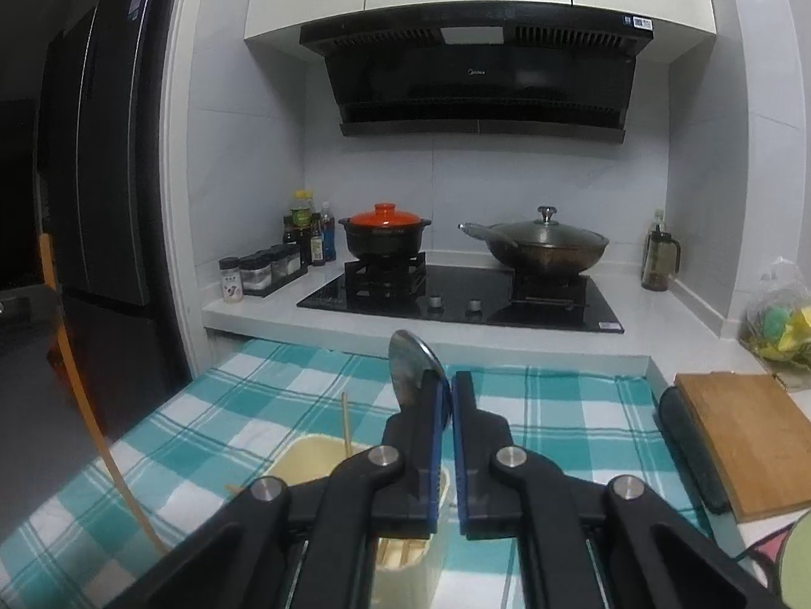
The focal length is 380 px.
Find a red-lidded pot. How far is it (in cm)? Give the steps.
Position in the image: (387, 233)
Edge pixels: (345, 231), (423, 230)
Size in pixels = sqrt((423 - 345)^2 + (231 - 230)^2) = 78 px
Actual size: about 20.2 cm
Distance from the camera = focal length * actual size / size in pixels = 380 * 20.2 / 78 = 98.4 cm
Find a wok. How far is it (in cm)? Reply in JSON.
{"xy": [541, 246], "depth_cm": 79.9}
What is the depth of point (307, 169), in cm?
126.3
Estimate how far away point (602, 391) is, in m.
0.620
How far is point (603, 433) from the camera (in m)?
0.512
